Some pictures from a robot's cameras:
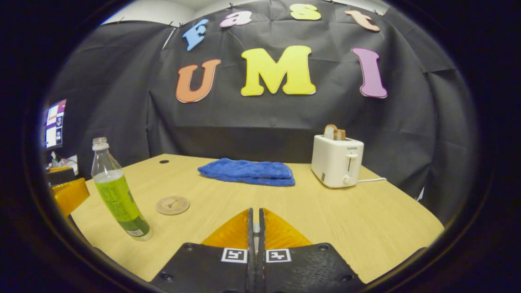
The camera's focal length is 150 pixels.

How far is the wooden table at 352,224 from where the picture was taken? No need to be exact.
approx. 221 mm
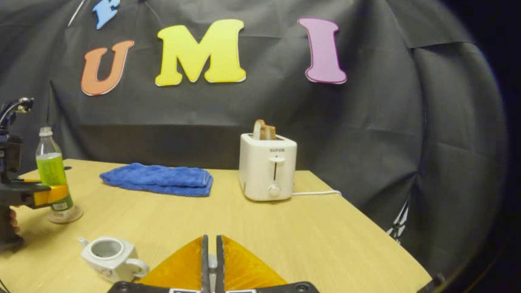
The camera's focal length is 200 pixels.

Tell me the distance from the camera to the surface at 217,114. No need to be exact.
approx. 666 mm
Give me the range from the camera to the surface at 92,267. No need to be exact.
approx. 116 mm
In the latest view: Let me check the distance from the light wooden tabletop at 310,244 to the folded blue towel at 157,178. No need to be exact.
approx. 463 mm
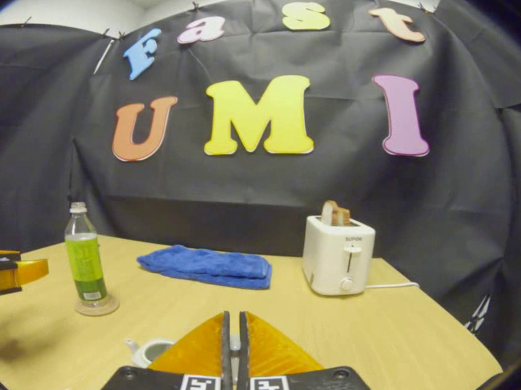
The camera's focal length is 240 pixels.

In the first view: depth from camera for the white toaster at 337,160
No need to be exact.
approx. 393 mm
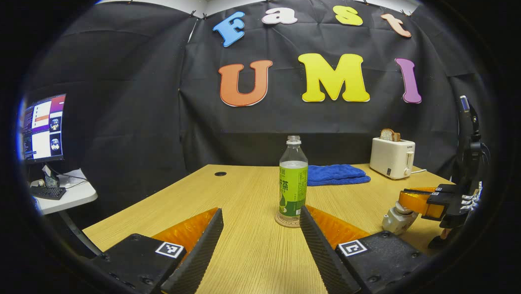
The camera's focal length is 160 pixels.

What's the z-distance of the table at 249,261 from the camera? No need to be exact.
approx. 189 mm
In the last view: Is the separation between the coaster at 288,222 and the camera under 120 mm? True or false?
false
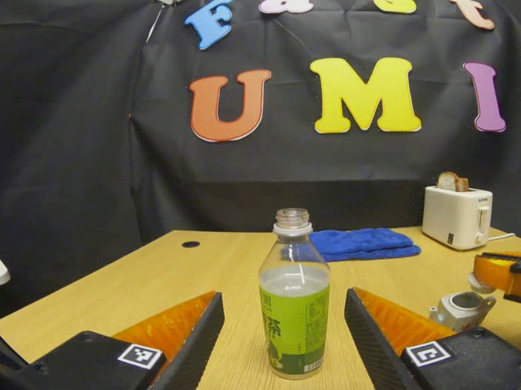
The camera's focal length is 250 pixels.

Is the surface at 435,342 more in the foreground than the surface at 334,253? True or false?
true
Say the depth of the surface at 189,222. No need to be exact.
approx. 831 mm
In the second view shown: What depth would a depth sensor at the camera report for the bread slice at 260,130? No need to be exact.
approx. 549 mm
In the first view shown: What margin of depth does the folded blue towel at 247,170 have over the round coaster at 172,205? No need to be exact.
approx. 243 mm
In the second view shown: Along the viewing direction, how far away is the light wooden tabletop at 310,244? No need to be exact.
approx. 296 mm
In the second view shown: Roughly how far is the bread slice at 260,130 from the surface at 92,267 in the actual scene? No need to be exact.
approx. 521 mm
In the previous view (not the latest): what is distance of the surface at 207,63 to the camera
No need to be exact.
approx. 772 mm
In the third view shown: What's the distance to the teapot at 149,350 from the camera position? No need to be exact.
approx. 171 mm
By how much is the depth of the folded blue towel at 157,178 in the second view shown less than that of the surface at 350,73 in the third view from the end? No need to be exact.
109 mm
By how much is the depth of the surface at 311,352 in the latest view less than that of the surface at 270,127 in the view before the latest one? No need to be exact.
543 mm
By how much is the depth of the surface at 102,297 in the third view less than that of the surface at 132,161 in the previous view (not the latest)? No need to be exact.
290 mm
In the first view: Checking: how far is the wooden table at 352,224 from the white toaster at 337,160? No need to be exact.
approx. 226 mm
